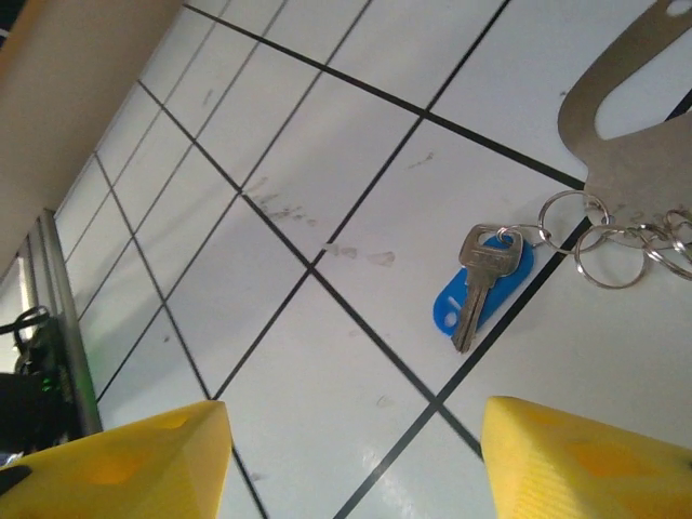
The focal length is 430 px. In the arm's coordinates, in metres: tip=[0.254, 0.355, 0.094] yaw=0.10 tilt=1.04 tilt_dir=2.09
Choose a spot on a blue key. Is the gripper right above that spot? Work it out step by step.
Blue key: at (450, 300)
Going straight down, the gripper lands at: (487, 437)
Gap right in the picture ≈ -0.006 m
Gap up in the picture ≈ 0.053 m
Picture right, in the arm's axes = (cos(yaw), sin(yaw)) = (cos(0.10), sin(0.10)) = (0.995, 0.100)
Picture up, in the arm's axes = (-sin(yaw), cos(yaw)) = (-0.100, 0.995)
Move = gap right × picture right + gap up × picture up = -0.006 × (0.995, 0.100) + 0.053 × (-0.100, 0.995) = (-0.011, 0.052) m
Target = tip + move = (0.254, 0.355) + (-0.011, 0.052) = (0.243, 0.407) m
Distance to move = √((-0.011)² + 0.052²) = 0.053 m
Lined up (within 0.02 m)? 0.053 ≥ 0.02, so no
